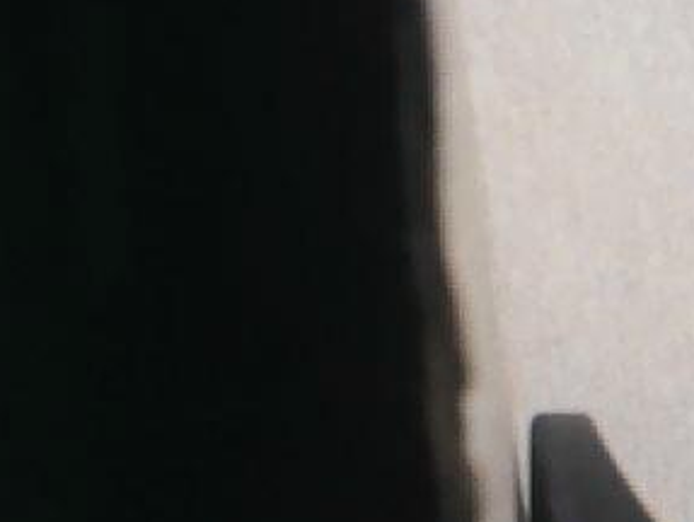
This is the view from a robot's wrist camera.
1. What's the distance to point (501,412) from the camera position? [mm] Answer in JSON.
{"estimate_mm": 164}
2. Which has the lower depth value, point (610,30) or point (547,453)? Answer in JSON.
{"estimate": "point (547,453)"}
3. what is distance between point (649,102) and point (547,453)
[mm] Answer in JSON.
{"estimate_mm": 98}
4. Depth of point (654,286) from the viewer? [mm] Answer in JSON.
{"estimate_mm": 192}
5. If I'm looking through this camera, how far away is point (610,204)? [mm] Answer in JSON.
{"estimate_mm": 182}
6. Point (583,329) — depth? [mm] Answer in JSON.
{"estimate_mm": 178}
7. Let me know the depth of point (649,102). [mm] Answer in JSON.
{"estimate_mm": 188}
